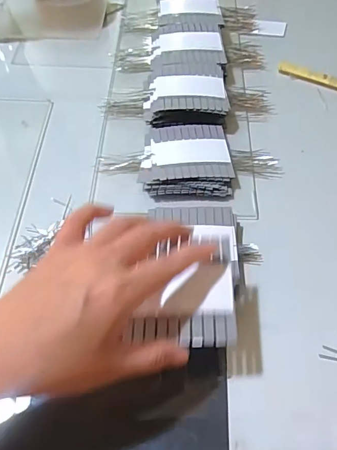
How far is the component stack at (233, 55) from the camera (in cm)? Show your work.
Edge pixels: (116, 58), (262, 54)
True size ≈ 19.0 cm
Size in pixels = √((262 − 116)² + (58 − 54)²) = 146 px
Focal length ≈ 400 px
Distance from the camera = focal length × true size ÷ size in pixels = 400 × 19.0 ÷ 146 = 52.1 cm
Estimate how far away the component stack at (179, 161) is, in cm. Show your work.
Edge pixels: (98, 161), (278, 161)
True size ≈ 19.5 cm
Size in pixels = 278 − 98 = 180 px
Distance from the camera = focal length × true size ÷ size in pixels = 400 × 19.5 ÷ 180 = 43.3 cm
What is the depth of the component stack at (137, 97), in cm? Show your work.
Edge pixels: (103, 102), (272, 105)
True size ≈ 20.2 cm
Size in pixels = √((272 − 103)² + (105 − 102)²) = 169 px
Distance from the camera = focal length × true size ÷ size in pixels = 400 × 20.2 ÷ 169 = 47.8 cm
